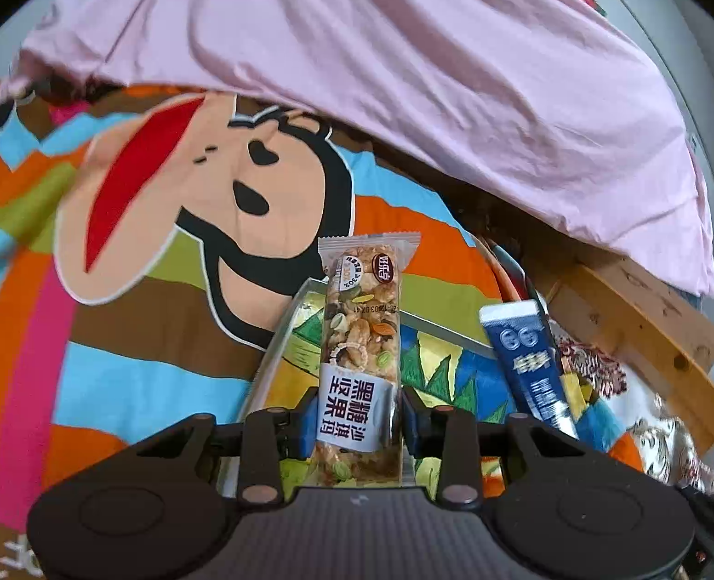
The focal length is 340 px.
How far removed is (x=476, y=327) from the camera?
1.266ft

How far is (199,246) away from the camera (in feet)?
0.869

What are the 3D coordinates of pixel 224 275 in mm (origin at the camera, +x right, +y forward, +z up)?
(-113, 274, 14)

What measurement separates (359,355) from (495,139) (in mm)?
461

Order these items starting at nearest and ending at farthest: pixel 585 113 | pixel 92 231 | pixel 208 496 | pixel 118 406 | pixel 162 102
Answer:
pixel 208 496 → pixel 118 406 → pixel 92 231 → pixel 162 102 → pixel 585 113

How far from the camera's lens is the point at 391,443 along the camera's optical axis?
0.124 meters

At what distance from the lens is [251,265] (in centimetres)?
29.9

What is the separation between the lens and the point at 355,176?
0.403m

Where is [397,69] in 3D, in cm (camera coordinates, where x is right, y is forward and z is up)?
(6.0, 43.5, 33.6)

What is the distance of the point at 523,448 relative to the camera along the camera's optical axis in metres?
0.069

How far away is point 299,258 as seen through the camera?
0.333m

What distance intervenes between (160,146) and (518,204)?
1.667 ft

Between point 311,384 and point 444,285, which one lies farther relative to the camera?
point 444,285

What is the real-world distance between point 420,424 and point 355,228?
0.975ft

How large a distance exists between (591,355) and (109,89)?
2.858ft

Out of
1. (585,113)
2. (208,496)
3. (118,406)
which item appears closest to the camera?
(208,496)

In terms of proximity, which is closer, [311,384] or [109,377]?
[109,377]

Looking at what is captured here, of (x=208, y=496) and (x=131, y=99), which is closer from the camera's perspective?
(x=208, y=496)

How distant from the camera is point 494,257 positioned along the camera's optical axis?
537 millimetres

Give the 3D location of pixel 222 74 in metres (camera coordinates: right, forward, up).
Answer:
(-0.192, 0.390, 0.313)

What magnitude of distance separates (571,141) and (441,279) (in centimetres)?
34.3

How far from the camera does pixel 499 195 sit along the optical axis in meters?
0.495

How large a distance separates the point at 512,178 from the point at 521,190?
0.025 metres
